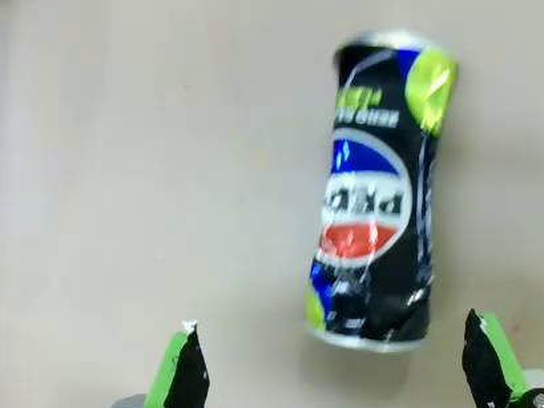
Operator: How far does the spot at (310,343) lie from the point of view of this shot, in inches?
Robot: Somewhere near 8.8 in.
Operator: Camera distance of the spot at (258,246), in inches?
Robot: The spot at (258,246) sits about 9.1 in away.
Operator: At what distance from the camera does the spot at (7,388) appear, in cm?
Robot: About 28.7 cm.
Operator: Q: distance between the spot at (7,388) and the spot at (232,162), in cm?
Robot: Just about 22.9 cm.
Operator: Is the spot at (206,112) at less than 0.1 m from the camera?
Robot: no
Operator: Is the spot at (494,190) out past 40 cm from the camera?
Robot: no
